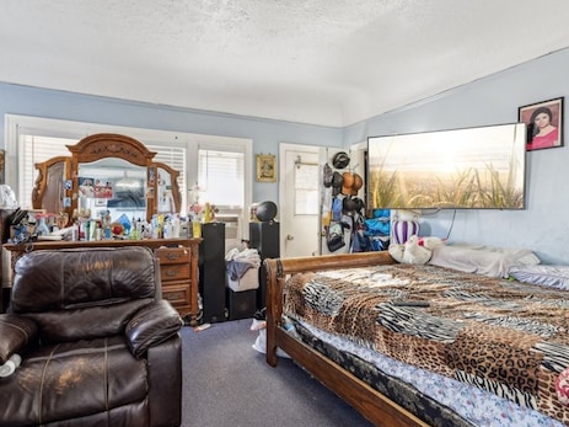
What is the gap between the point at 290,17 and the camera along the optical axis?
261 centimetres

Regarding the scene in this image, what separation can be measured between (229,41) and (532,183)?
3010mm

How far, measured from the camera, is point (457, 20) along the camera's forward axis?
2.75m

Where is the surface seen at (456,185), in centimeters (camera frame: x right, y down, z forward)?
(171, -28, 335)

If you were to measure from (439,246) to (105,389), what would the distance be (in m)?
3.05

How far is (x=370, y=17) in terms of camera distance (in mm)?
2670

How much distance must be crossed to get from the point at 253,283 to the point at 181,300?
851mm

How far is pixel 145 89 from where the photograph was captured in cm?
367

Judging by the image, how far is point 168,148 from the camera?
385 cm

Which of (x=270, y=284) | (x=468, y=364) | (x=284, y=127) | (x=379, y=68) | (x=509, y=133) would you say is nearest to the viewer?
(x=468, y=364)

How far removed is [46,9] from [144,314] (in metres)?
2.49

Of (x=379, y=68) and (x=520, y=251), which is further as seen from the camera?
(x=379, y=68)

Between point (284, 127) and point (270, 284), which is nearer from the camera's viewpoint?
point (270, 284)

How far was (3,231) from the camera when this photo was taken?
8.70 feet

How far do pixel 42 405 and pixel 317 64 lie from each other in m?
3.60

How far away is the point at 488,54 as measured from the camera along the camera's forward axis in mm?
3163

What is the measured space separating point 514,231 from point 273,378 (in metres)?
2.54

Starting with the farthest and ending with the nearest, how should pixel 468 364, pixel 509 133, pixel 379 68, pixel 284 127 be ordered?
pixel 284 127, pixel 379 68, pixel 509 133, pixel 468 364

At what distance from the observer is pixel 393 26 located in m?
2.81

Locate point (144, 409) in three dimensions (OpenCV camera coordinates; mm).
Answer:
(-732, 1014, 1553)

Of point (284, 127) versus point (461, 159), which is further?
point (284, 127)

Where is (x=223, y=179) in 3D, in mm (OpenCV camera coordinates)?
(-856, -461, 4203)

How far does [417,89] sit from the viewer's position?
3855mm
